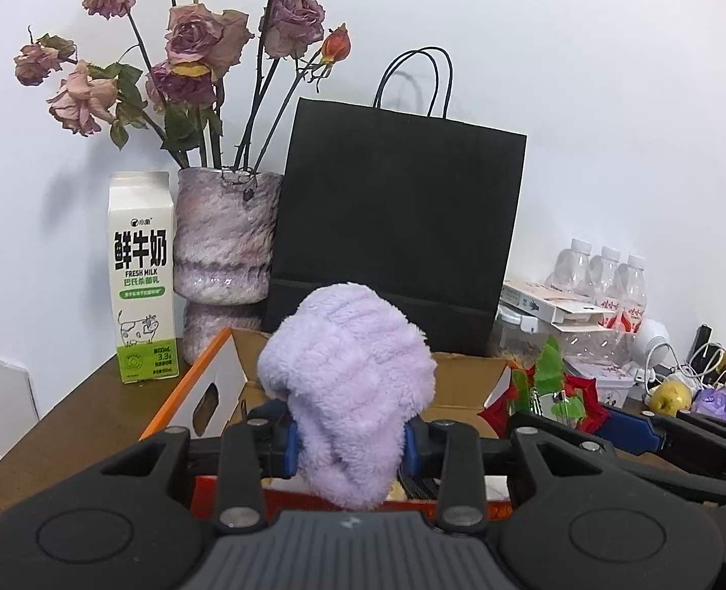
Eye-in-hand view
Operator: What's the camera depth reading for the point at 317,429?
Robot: 10.9 centimetres, roughly.
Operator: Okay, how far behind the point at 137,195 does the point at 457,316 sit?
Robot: Depth difference is 7.4 centimetres.
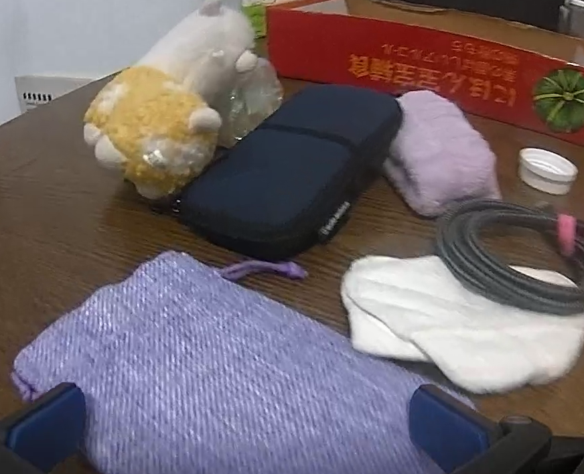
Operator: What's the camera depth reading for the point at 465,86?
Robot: 40.2 centimetres, roughly.
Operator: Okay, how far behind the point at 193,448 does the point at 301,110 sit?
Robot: Depth difference is 13.5 centimetres.
